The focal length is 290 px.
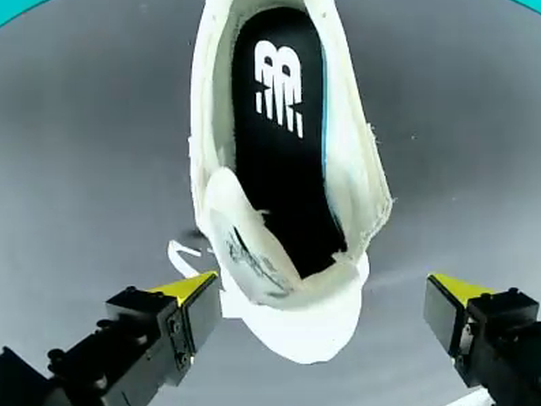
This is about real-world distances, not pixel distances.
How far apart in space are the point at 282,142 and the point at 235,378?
274 millimetres

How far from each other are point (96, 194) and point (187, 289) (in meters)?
0.17

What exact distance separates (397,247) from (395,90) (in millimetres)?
139

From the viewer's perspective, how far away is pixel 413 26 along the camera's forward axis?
17.8 cm

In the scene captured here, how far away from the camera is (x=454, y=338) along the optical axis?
2.91 inches

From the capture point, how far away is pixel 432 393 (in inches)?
13.40

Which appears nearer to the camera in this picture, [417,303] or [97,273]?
[97,273]

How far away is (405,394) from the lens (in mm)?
330

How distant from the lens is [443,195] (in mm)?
227

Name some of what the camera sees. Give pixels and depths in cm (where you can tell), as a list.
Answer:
- black insole [278,151]: 17.4 cm
- shoe [353,165]

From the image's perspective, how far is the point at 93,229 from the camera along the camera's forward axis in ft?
0.74

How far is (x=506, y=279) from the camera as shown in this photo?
270 millimetres

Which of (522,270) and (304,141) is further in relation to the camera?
(522,270)

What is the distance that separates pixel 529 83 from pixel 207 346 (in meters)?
0.45

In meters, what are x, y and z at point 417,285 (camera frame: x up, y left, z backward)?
(-0.089, -0.146, -0.257)

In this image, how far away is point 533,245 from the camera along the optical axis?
0.26 meters

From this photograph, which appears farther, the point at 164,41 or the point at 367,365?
the point at 367,365

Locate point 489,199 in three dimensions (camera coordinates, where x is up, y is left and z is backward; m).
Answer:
(-0.002, -0.222, -0.231)
